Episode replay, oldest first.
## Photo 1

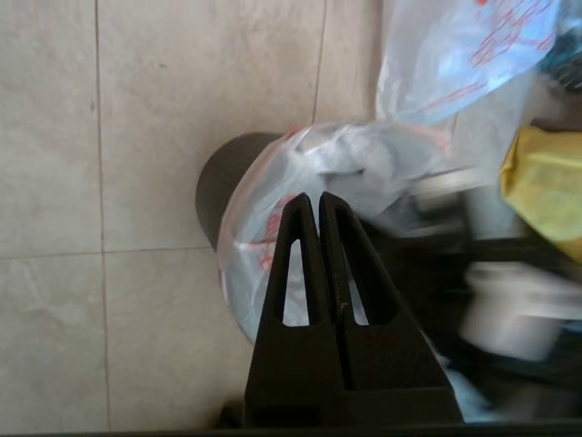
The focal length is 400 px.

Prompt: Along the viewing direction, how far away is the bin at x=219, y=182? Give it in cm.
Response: 49.3 centimeters.

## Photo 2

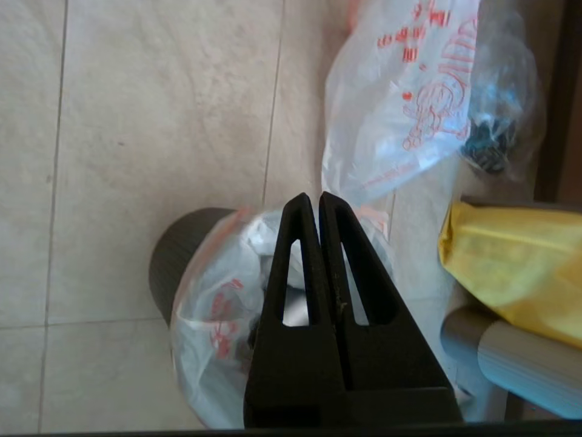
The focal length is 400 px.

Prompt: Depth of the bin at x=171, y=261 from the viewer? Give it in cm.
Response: 49.6 centimeters.

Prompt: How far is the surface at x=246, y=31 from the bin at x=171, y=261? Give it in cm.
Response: 38.0 centimeters.

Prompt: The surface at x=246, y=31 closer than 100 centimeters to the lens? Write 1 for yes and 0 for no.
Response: 1

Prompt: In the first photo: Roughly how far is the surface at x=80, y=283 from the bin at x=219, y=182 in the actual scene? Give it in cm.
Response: 24.5 centimeters.

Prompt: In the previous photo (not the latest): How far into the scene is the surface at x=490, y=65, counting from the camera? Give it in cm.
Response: 63.3 centimeters.

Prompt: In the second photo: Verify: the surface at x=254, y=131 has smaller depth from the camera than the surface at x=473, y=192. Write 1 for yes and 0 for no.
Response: 1

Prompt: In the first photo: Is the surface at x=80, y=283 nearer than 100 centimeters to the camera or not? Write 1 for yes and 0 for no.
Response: 1

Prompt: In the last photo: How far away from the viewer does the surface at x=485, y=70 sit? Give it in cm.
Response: 80.8 centimeters.

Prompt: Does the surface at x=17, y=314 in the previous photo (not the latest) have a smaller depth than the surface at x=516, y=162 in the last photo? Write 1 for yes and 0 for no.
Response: 1

